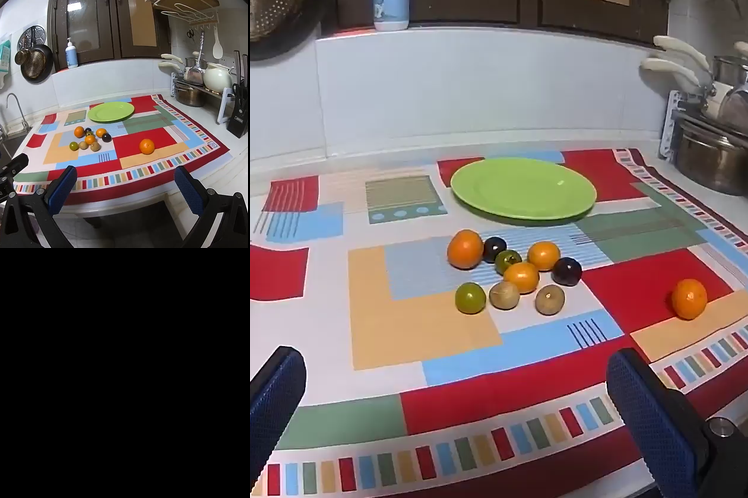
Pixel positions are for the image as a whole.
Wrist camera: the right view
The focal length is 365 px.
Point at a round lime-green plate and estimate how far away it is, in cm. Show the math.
Position in the image: (522, 188)
Edges: (449, 180), (596, 198)
Size in the image = √((596 − 449)² + (198 − 180)²) = 148 px
Real size ≈ 21.9 cm
Depth = focal length × real size / size in the image = 365 × 21.9 / 148 = 54.0 cm
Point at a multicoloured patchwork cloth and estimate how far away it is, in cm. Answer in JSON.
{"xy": [448, 377], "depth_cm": 27.1}
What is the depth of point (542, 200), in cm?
52.2
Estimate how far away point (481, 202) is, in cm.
49.5
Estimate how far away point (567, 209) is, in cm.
48.1
